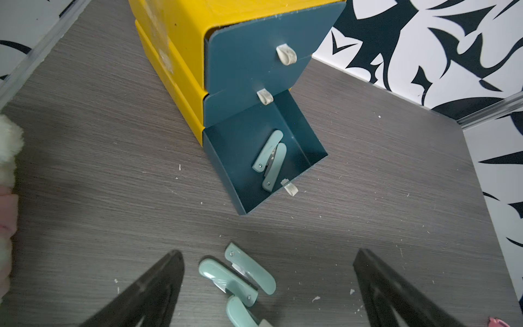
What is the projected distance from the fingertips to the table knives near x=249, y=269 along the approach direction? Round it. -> around 12 cm
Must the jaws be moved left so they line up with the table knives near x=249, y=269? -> yes
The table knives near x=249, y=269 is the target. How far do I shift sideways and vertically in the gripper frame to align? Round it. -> 3 cm left, then 18 cm down
